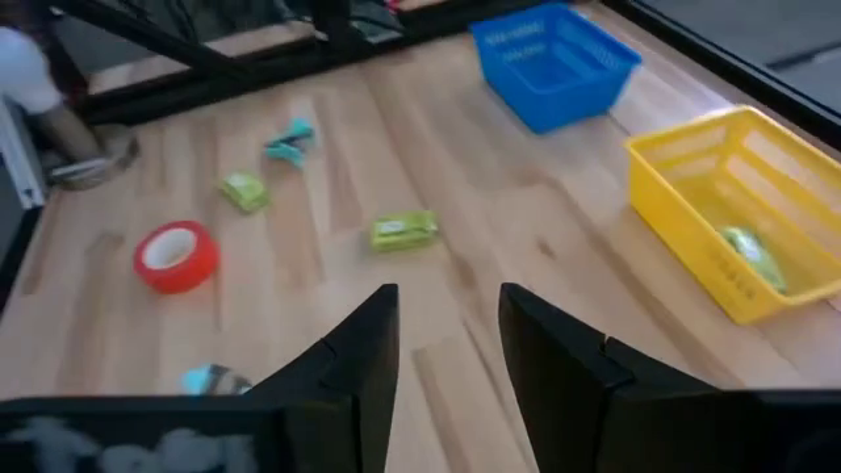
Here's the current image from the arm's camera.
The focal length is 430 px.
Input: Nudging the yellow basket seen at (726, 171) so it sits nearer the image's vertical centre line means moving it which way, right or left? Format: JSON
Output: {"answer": "left"}
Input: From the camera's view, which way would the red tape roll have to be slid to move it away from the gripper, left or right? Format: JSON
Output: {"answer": "left"}
